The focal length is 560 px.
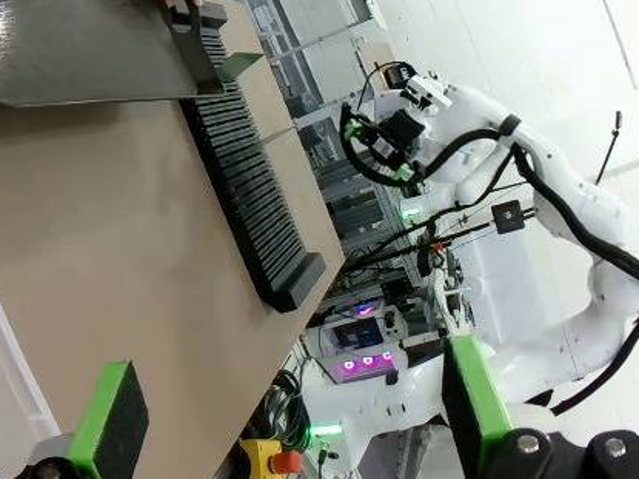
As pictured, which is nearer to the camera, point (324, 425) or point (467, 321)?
point (324, 425)

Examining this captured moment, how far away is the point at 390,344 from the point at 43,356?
9.129 feet

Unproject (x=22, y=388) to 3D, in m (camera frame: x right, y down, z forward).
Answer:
(-0.167, 0.088, 0.280)

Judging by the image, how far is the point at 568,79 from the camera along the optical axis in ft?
10.81

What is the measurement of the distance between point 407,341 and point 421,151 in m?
2.33

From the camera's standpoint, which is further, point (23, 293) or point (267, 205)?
point (267, 205)

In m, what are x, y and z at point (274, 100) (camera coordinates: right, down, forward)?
(-0.086, -0.271, 1.067)

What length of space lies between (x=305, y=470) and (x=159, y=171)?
2.080ft

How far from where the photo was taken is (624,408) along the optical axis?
2700mm

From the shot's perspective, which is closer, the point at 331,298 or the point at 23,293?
the point at 23,293

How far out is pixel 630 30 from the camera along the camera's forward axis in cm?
308.8

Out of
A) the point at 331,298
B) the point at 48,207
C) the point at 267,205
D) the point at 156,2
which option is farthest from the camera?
the point at 331,298

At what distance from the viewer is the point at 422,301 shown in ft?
9.95

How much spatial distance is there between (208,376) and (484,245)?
100.82 inches

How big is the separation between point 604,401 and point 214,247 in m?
2.92

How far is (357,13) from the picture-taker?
3133 millimetres

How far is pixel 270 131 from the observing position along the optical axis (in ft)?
3.27

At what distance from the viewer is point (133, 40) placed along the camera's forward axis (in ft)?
1.91

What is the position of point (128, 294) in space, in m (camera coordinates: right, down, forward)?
(-0.189, 0.057, 0.533)

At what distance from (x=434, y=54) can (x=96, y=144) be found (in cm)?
324.8

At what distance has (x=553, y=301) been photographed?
3.62 metres

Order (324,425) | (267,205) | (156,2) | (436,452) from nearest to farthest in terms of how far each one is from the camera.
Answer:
(156,2) < (267,205) < (324,425) < (436,452)

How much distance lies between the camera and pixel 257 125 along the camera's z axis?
0.95m
